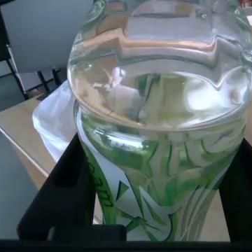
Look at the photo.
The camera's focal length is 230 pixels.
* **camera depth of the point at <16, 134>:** 0.74 m
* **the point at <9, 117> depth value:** 0.92 m
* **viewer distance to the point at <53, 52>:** 0.96 m
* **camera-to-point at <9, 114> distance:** 0.95 m
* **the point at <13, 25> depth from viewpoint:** 0.99 m
